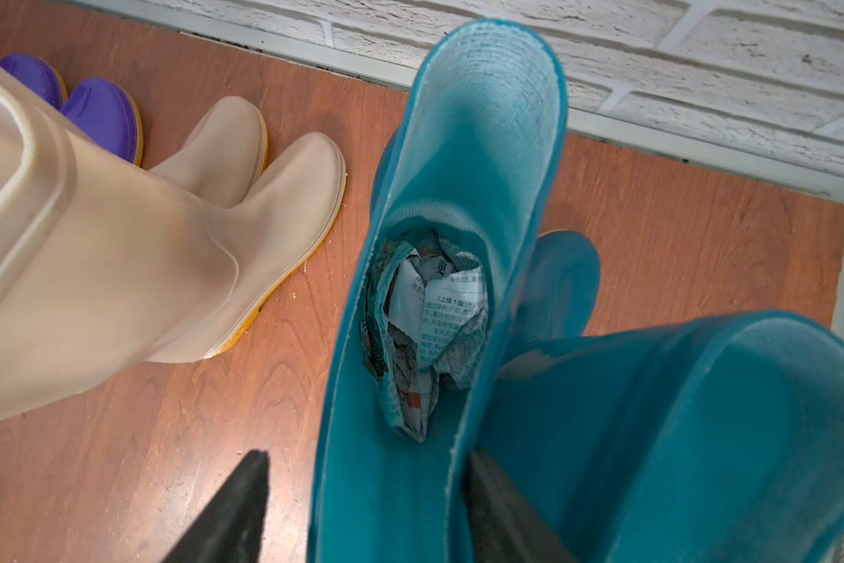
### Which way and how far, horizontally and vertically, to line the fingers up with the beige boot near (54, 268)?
left by 12.2 centimetres; up by 2.6 centimetres

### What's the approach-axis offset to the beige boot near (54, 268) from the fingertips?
5.9 centimetres

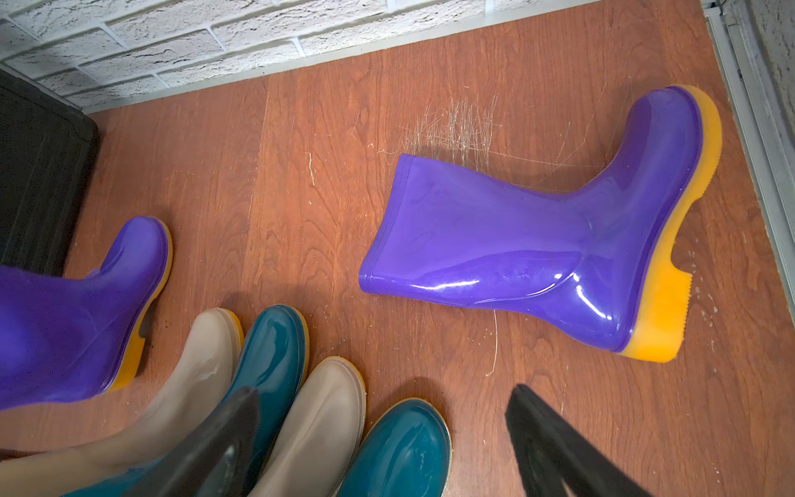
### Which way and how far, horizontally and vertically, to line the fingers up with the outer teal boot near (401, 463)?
right by 1.6 centimetres; down by 19.8 centimetres

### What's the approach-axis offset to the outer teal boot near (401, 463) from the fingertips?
8.5 centimetres

